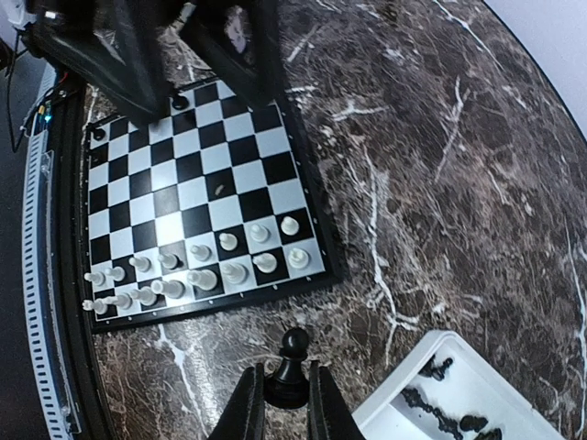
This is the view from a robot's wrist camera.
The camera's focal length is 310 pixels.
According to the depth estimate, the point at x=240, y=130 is 33.6 cm from the camera.
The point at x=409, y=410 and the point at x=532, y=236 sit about 23.1 cm from each other.
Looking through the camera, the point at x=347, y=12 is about 39.8 cm away.
